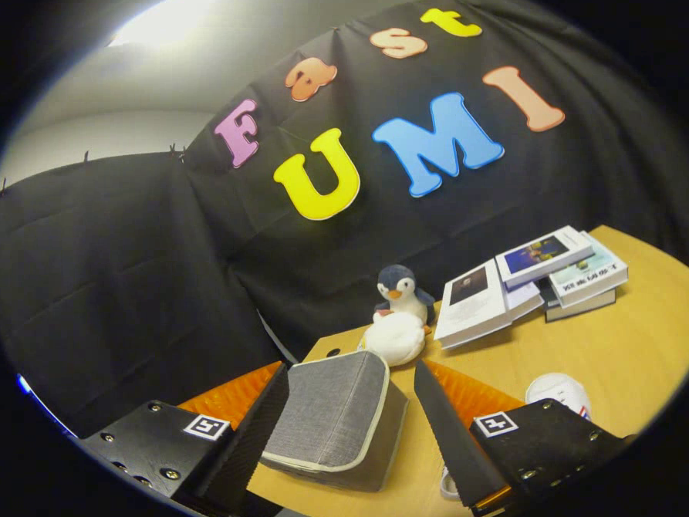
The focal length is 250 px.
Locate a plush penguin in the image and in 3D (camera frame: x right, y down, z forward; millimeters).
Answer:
[400, 291], at (141, 95, 626)

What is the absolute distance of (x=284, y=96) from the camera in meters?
0.842

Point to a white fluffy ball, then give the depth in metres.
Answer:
(394, 337), 0.532 metres

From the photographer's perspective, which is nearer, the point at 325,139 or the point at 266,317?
the point at 325,139

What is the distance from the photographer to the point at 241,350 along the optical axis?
38.44 inches

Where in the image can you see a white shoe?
(559,391)

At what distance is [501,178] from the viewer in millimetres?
637

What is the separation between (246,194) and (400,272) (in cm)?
81.5

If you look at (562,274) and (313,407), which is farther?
(562,274)

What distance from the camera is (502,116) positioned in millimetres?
556

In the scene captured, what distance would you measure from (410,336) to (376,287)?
0.416 metres

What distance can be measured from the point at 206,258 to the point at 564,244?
1299 millimetres

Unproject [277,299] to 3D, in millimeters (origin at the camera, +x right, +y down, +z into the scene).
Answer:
(-307, 214, 1113)

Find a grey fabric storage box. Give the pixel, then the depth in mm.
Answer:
(336, 422), 245 mm

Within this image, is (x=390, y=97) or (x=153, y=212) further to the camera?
(x=153, y=212)

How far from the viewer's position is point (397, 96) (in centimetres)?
67.7

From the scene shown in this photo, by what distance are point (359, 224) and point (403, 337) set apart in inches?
19.69

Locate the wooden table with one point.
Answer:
(622,349)

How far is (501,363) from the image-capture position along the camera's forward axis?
0.369 metres

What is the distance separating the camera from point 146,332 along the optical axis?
2.232 feet

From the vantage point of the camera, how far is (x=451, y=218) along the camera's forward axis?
2.461 feet

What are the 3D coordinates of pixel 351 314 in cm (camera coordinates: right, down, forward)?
(2.8, 26.2, 101.1)
